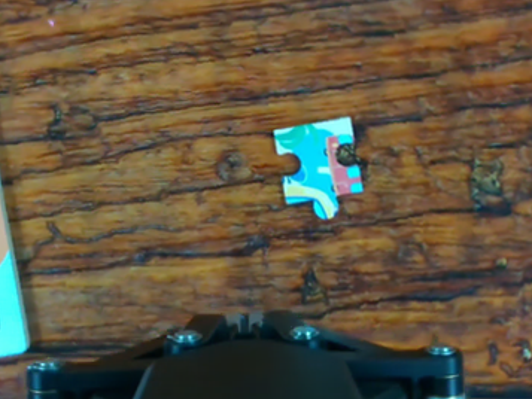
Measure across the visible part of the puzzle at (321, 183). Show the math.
Actual size ≈ 5.1 cm
Opposite edges: (311, 124), (328, 218)
Apparent size = √((328 − 311)² + (218 − 124)²) = 96 px
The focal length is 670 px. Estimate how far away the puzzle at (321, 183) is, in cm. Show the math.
Distance = focal length × actual size ÷ apparent size = 670 × 5.1 ÷ 96 = 35.6 cm
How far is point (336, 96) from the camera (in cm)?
35.7
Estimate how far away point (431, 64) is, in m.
0.353
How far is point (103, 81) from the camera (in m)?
0.363
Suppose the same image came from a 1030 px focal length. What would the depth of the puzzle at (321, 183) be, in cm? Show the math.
Distance = focal length × actual size ÷ apparent size = 1030 × 5.1 ÷ 96 = 54.7 cm
